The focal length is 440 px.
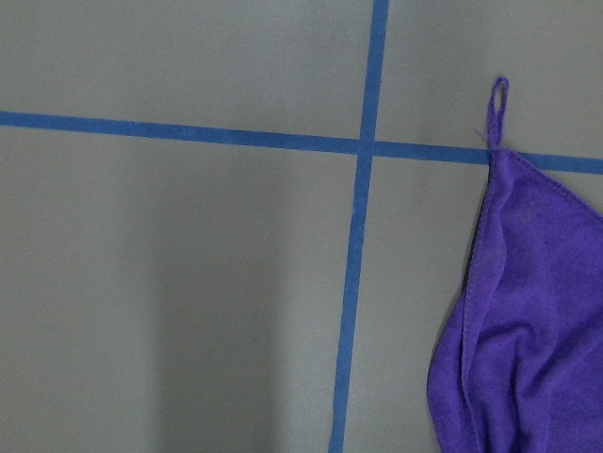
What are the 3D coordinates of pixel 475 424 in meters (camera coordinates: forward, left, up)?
(0.295, -0.117, -0.135)

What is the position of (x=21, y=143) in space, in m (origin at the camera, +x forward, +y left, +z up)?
(0.304, 0.197, 0.057)

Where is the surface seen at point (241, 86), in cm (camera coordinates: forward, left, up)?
(29.3, 4.1, 9.3)

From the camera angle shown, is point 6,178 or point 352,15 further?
point 6,178

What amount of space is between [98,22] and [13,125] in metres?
0.094

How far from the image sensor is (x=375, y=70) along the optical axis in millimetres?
287

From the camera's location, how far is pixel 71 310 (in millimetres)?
308

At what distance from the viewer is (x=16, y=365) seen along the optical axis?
0.313m

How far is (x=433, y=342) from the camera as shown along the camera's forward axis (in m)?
0.296

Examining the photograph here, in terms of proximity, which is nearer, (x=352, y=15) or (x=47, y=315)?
(x=352, y=15)

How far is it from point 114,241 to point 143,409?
121 millimetres

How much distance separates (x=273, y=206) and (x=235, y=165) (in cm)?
3.8

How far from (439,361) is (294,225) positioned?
0.441 feet

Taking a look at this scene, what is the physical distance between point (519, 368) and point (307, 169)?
0.195 metres

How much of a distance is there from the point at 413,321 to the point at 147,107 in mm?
232

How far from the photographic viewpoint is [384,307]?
0.296 meters

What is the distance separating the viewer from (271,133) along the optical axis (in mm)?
293

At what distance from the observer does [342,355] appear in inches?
11.77

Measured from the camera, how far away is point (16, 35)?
301mm

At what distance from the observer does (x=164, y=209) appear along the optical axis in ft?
0.985
